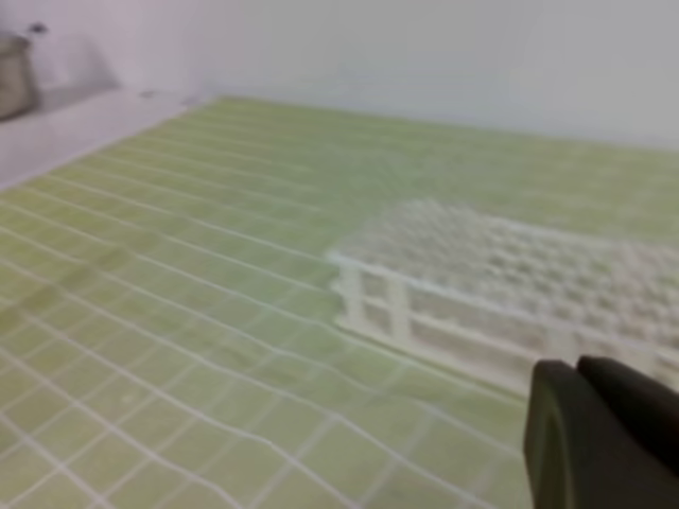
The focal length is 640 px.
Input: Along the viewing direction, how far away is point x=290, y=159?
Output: Point x=290, y=159 has a depth from the camera of 83.6 centimetres.
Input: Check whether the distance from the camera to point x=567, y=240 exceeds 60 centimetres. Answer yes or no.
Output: no
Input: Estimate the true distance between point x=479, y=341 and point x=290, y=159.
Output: The vector from point x=479, y=341 to point x=290, y=159 has a length of 48.8 centimetres.
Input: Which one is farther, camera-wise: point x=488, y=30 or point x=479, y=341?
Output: Between point x=488, y=30 and point x=479, y=341, the one lying at greater depth is point x=488, y=30.
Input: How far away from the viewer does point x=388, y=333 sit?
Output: In this image, the depth of point x=388, y=333 is roughly 47.1 centimetres.
